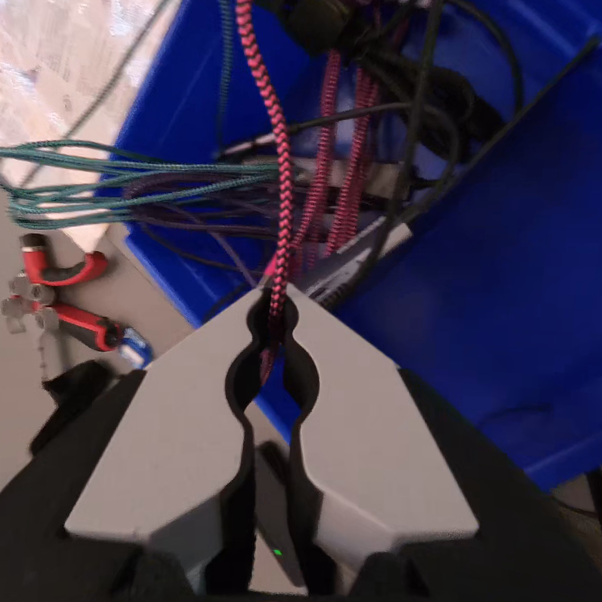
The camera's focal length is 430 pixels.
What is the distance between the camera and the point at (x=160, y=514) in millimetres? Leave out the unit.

62

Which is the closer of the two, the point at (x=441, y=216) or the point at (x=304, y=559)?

point at (x=441, y=216)

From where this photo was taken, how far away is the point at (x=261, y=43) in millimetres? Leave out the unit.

249

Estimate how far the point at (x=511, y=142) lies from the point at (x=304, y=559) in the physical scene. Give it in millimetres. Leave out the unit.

348

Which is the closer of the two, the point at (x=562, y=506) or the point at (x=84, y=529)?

point at (x=84, y=529)

